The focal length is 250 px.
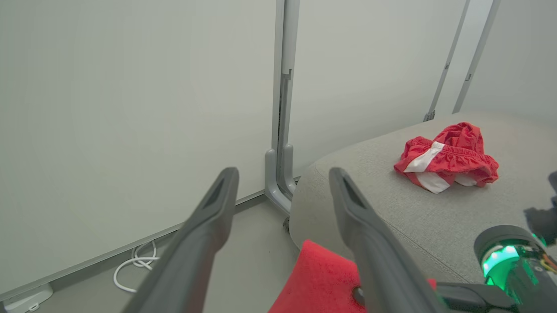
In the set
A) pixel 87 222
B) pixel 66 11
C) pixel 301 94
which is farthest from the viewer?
pixel 301 94

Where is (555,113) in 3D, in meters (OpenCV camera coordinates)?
(1.175, -0.183, 0.923)

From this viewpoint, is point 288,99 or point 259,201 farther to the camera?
point 259,201

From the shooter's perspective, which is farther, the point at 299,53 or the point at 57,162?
the point at 299,53

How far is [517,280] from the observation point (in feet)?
0.421

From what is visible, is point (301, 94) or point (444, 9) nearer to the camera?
point (301, 94)

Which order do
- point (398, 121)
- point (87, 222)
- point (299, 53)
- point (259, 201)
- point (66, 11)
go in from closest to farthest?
point (66, 11) → point (87, 222) → point (299, 53) → point (259, 201) → point (398, 121)

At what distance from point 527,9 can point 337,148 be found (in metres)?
1.002

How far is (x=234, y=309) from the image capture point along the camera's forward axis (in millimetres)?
620

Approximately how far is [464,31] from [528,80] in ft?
1.246

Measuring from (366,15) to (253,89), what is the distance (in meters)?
0.486

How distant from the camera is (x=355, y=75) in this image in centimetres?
93.0

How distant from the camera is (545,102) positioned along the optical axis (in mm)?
943

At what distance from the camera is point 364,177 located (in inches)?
20.10

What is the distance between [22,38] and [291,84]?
605mm

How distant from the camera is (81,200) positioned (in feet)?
1.904

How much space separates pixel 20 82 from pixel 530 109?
168.6cm

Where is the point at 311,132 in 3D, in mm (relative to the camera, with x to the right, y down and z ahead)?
(127, -94, 936)

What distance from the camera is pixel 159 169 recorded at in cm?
65.8

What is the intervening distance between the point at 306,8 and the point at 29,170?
2.502 feet

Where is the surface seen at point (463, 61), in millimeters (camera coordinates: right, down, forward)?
(960, -495, 1194)

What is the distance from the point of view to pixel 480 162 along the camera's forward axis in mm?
396

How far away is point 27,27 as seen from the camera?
41.3cm
